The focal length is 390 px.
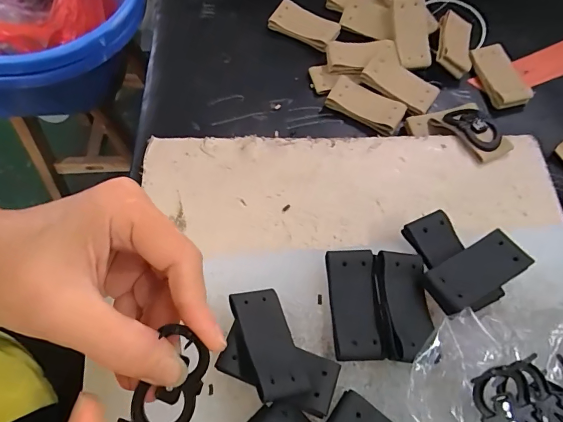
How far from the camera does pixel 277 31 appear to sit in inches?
15.22

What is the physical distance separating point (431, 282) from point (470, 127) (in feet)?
0.496

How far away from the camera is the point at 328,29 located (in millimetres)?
378

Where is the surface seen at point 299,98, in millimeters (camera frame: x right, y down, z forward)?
(15, -98, 352)

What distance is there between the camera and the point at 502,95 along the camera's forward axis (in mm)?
356

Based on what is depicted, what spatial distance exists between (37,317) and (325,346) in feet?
0.477

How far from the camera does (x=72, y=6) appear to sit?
1.500ft

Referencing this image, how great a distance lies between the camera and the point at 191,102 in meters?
0.349

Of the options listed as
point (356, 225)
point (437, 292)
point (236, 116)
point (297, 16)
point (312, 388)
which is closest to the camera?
point (312, 388)

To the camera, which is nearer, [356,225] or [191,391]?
[191,391]

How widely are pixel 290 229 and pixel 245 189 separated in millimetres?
44

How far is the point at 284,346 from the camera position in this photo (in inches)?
8.05

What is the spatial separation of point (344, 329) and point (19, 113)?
0.545m

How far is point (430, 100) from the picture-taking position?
35.0 cm

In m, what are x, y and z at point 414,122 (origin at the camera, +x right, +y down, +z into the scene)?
(0.110, -0.073, 0.340)

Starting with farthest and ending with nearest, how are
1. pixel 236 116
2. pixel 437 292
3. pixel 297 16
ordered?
pixel 297 16, pixel 236 116, pixel 437 292

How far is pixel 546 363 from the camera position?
0.731 ft

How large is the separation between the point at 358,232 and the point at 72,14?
0.429m

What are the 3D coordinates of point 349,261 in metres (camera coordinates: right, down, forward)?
(0.039, 0.029, 0.231)

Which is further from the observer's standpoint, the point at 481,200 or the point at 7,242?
the point at 481,200

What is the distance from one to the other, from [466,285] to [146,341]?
16.9 cm

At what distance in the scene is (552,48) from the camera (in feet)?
1.307

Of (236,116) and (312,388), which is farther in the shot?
(236,116)
